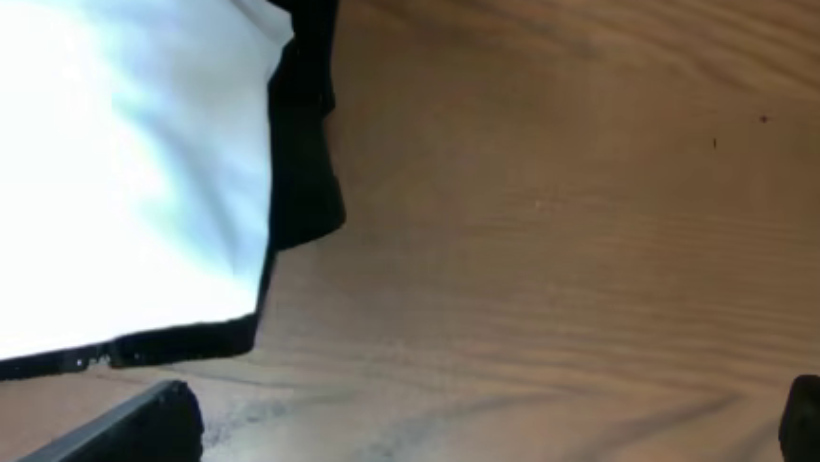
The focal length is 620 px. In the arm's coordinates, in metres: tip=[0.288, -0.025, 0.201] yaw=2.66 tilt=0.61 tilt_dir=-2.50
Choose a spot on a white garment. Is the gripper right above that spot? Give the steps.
White garment: pixel (78, 42)
Spot straight below the gripper: (351, 297)
Offset right in the picture ≈ -0.091 m
Offset up in the picture ≈ 0.085 m
Picture right, in the arm's axes = (cos(yaw), sin(yaw)) = (cos(2.66), sin(2.66)) = (-0.886, 0.463)
Picture up, in the arm's axes = (-sin(yaw), cos(yaw)) = (-0.463, -0.886)
Move = offset right × picture right + offset up × picture up = -0.091 × (-0.886, 0.463) + 0.085 × (-0.463, -0.886) = (0.041, -0.117) m
Target = tip + move = (0.288, -0.025) + (0.041, -0.117) = (0.329, -0.142) m
Length of the move = √(0.041² + (-0.117)²) = 0.124 m
Lined up (within 0.02 m)? 0.124 ≥ 0.02, so no
